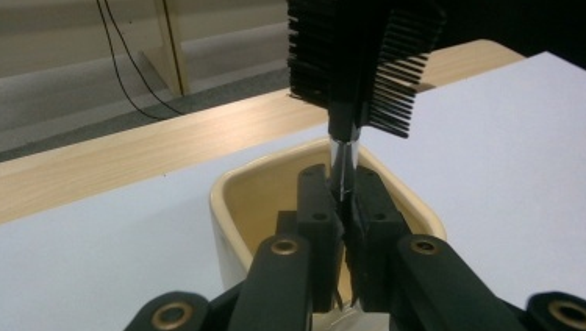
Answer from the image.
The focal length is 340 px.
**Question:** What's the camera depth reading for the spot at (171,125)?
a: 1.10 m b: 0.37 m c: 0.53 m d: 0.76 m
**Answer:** b

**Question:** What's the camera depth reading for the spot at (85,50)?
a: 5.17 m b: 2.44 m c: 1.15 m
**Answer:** c

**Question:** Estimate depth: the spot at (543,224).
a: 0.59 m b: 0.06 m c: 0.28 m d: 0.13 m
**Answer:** c

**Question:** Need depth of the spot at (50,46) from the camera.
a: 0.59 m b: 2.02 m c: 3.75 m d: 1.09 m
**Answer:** d

